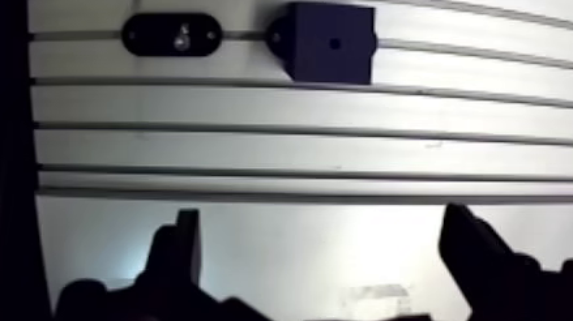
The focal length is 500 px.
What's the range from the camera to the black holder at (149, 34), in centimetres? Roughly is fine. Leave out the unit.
49

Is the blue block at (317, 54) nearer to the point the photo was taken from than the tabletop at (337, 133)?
yep

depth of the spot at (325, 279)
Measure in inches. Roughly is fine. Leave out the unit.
23

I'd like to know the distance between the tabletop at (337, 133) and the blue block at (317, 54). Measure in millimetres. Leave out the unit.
125

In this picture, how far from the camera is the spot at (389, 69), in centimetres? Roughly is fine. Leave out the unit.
54

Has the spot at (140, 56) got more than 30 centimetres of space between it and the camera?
yep

